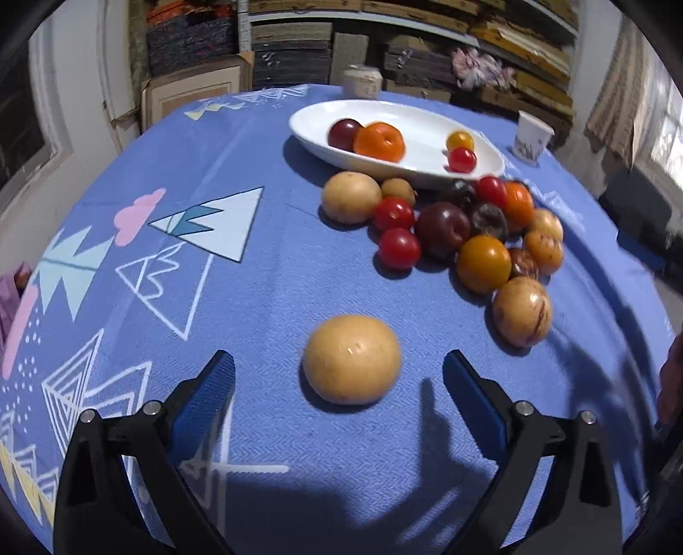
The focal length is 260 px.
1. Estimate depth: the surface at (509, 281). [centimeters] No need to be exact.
16 centimeters.
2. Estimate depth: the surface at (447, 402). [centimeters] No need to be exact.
12 centimeters.
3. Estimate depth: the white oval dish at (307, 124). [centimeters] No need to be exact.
27 centimeters.
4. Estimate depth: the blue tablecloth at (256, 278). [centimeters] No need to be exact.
16 centimeters.
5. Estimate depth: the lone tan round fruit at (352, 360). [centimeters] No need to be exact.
10 centimeters.
